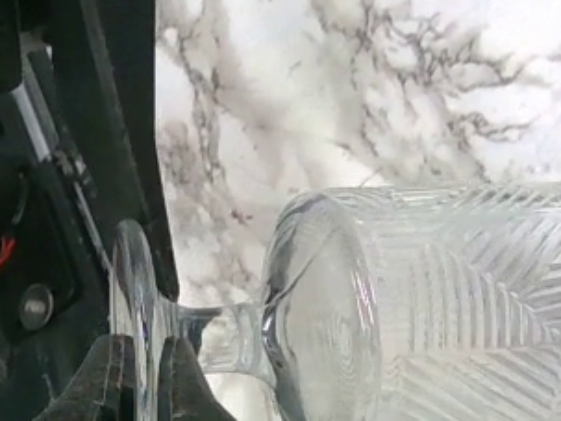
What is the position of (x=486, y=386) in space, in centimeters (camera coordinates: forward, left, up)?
(15.1, -4.1, -3.6)

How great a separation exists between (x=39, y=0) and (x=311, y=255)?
0.092 m

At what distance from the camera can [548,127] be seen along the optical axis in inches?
13.34

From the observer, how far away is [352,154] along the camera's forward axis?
382mm

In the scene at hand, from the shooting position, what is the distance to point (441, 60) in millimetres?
371

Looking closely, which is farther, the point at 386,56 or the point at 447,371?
the point at 386,56

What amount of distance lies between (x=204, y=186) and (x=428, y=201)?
0.268m

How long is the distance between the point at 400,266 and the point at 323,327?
0.021 metres

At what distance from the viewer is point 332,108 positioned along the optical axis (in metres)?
0.394

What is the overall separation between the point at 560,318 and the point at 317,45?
0.916 ft

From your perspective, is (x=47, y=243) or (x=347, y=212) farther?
(x=47, y=243)

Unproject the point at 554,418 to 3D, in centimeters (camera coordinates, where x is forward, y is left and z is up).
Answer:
(15.7, -5.7, -4.3)

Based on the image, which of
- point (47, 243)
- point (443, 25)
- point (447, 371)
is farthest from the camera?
point (47, 243)

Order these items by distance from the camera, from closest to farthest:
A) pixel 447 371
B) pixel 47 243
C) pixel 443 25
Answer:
pixel 447 371
pixel 443 25
pixel 47 243

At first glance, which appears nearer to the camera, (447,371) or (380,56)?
(447,371)

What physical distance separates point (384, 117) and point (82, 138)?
224mm

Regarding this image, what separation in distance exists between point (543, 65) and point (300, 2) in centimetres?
14.0

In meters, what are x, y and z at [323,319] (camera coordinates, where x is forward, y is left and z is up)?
(0.156, -0.009, -0.023)

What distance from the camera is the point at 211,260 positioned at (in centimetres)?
40.7

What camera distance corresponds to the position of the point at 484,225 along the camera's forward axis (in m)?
0.161

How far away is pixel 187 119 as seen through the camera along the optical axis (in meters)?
0.442

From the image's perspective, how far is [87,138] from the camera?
175 millimetres

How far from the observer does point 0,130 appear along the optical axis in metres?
0.521
